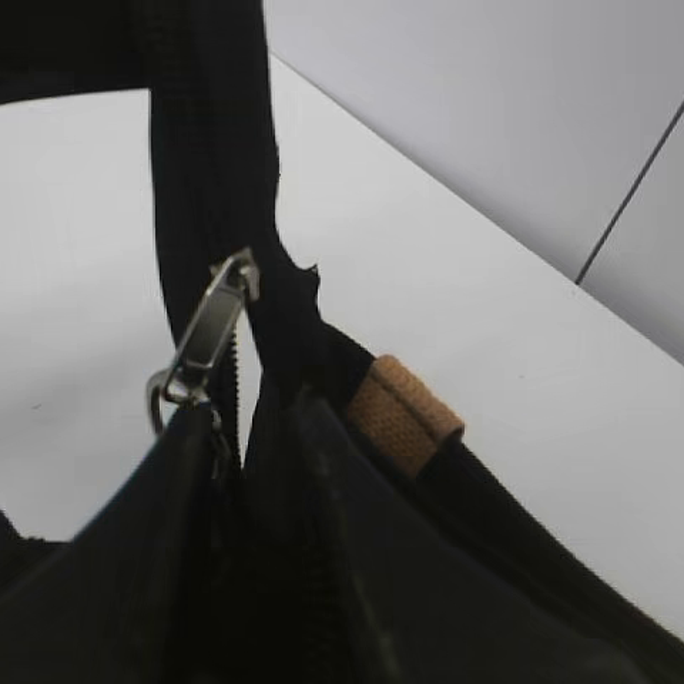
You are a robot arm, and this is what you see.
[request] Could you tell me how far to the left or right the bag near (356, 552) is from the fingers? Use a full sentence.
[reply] Laterally, the bag near (356, 552) lies away from the gripper tips by 0.4 inches to the right.
